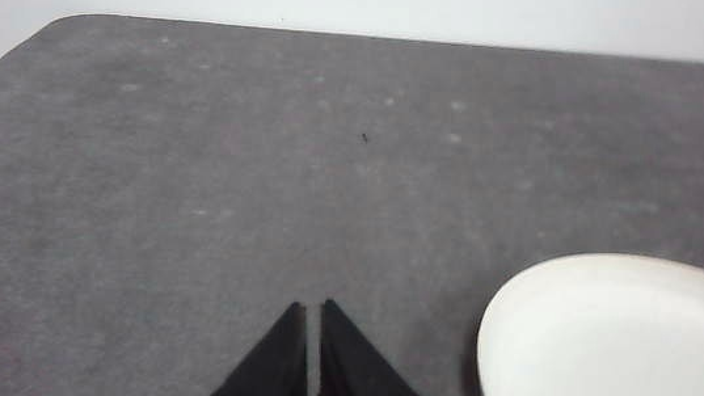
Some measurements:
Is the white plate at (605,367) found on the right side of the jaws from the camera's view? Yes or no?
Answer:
Yes
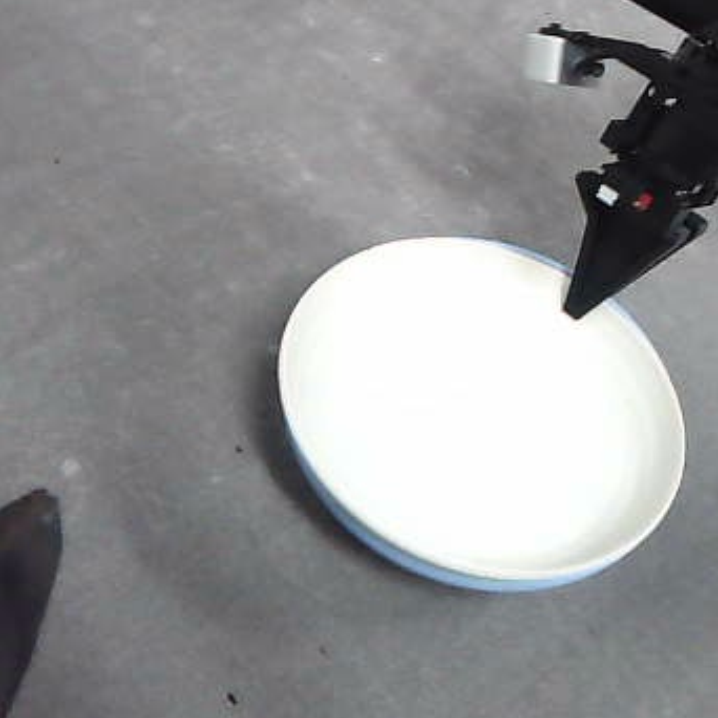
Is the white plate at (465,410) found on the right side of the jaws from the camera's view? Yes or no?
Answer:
Yes
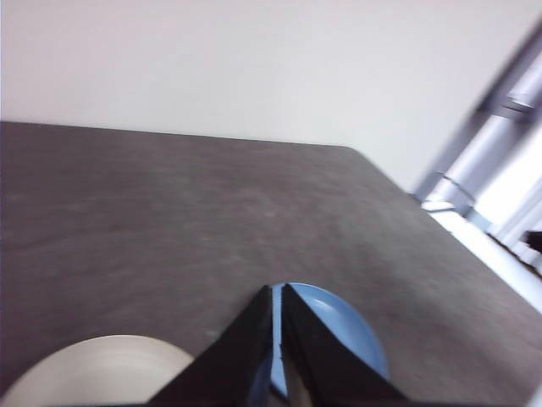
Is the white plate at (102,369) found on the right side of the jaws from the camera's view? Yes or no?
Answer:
No
